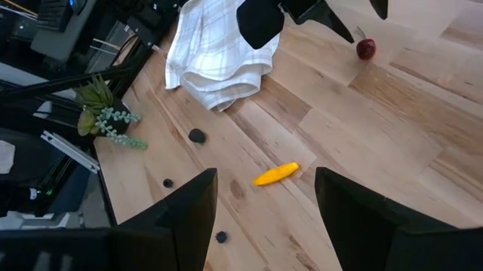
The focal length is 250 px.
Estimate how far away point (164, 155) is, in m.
0.46
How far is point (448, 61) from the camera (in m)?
0.24
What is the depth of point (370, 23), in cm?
30.4
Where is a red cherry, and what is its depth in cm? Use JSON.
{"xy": [366, 45], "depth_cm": 27.8}
